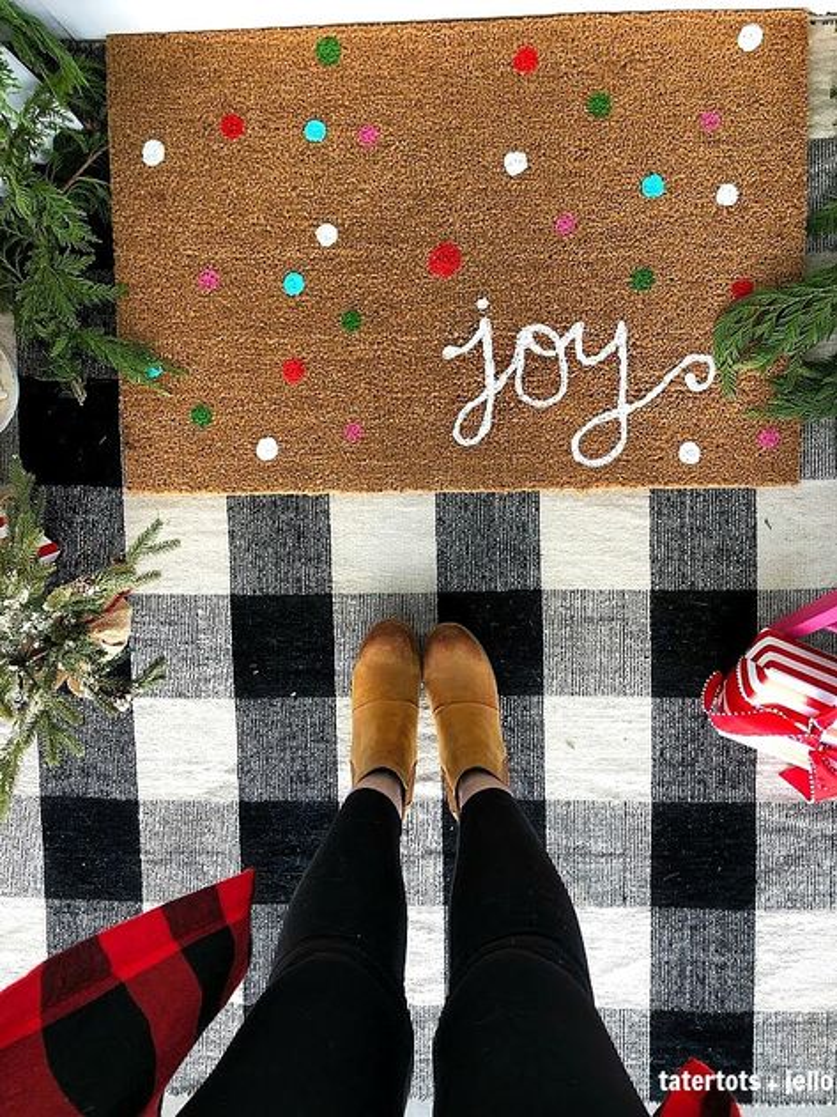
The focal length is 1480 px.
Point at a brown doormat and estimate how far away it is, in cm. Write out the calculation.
Position in the image: (453, 250)
Endpoints: (119, 277), (804, 218)
Apparent size = √((804 − 119)² + (277 − 218)²) = 688 px
Real size ≈ 86.0 cm
Depth = focal length × real size ÷ apparent size = 1480 × 86.0 ÷ 688 = 185.0 cm
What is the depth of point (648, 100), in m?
1.819
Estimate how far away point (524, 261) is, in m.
1.848
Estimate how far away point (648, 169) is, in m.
1.830
